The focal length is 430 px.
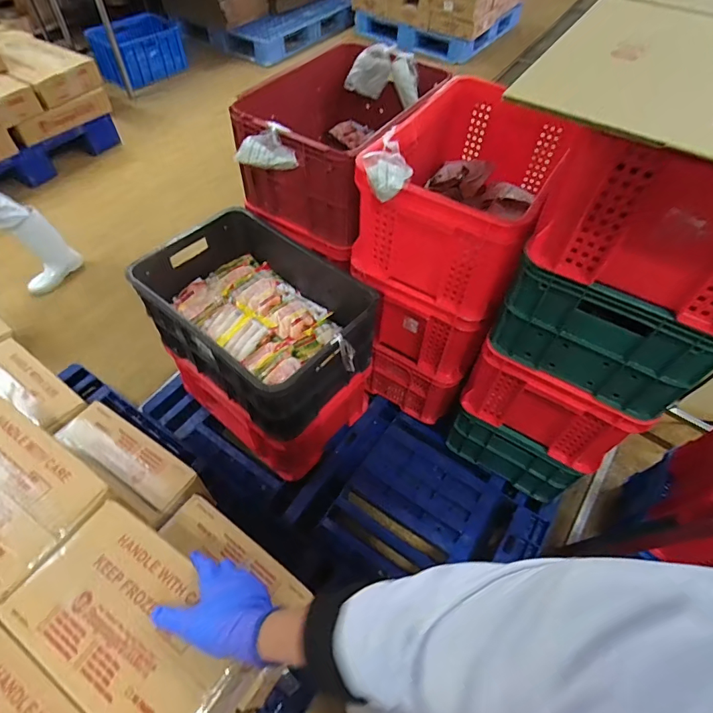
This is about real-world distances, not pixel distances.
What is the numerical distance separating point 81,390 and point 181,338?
59.6cm

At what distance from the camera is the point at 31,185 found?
219.6 cm

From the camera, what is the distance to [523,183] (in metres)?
1.13

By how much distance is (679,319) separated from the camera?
63.8 cm

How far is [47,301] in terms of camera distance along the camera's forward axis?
5.747 feet

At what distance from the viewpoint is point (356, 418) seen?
50.94 inches

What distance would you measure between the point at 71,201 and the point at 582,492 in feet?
8.53

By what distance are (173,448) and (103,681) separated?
0.85m

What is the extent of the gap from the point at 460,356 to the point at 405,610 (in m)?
0.78

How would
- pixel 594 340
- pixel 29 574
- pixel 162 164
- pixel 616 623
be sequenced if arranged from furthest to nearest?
1. pixel 162 164
2. pixel 594 340
3. pixel 29 574
4. pixel 616 623

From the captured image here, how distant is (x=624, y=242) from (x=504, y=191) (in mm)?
498

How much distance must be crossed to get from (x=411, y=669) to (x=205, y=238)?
1072 millimetres

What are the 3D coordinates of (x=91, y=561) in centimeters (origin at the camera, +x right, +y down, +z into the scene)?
(-33.0, 25.5, 53.5)

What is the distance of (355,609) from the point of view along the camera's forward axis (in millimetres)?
359

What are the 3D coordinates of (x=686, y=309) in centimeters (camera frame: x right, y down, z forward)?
(48.6, -6.9, 63.3)

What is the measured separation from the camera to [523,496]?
1212mm

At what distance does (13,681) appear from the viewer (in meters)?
0.46

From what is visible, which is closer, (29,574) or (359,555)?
(29,574)

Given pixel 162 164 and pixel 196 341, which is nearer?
pixel 196 341

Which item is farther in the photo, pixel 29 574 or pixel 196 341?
pixel 196 341

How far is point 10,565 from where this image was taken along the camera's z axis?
53.0 centimetres

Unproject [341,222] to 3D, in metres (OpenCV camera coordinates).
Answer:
(-0.035, -0.310, 0.998)

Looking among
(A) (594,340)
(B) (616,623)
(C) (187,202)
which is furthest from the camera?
(C) (187,202)
